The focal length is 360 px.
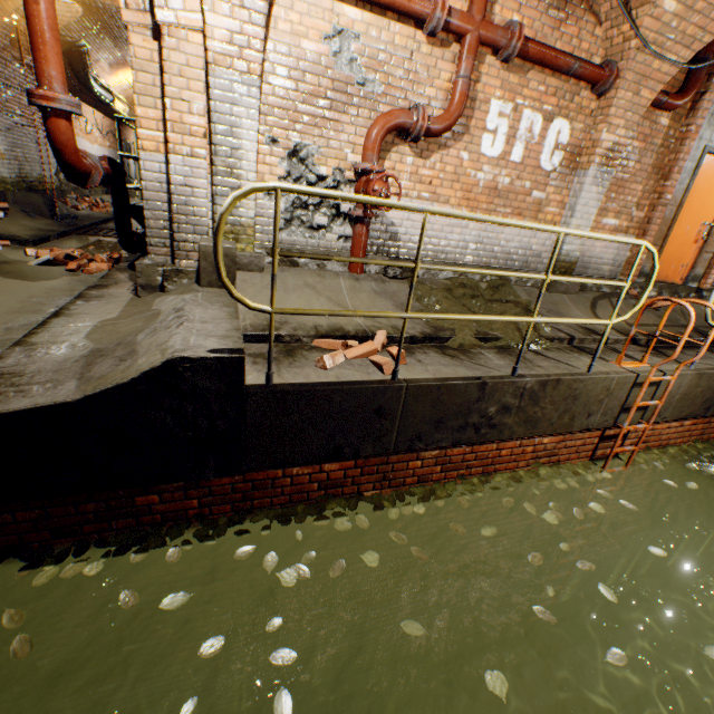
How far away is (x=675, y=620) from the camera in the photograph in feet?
20.7

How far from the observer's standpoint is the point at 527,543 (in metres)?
4.75

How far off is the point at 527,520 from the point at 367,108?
5.30 meters

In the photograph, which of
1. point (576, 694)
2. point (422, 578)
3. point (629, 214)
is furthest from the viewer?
point (629, 214)

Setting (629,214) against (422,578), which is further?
(629,214)

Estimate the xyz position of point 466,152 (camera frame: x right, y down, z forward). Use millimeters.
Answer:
(1421, -2648, 4617)

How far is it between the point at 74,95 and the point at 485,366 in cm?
1573

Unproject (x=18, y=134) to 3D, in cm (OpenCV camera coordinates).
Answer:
(-831, -546, 877)

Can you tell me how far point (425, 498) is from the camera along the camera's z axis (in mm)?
3418

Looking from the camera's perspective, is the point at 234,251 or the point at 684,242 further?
the point at 684,242

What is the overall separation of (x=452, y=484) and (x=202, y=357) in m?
2.73

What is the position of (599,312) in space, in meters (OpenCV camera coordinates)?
(3.88, -0.70, 5.70)

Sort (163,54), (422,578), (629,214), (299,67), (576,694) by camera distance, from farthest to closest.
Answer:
(629,214), (576,694), (422,578), (299,67), (163,54)

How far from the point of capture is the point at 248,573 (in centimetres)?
328

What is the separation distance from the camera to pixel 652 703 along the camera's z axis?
17.4ft

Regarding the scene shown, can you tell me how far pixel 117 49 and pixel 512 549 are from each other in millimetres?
16224

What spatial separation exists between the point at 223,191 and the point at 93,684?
190 inches

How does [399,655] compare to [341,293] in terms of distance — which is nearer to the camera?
[341,293]

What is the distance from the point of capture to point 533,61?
4.32 m

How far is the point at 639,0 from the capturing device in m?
4.06

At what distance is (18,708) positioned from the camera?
330 cm

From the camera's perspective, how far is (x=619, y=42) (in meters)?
4.43

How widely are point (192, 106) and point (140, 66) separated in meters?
0.54
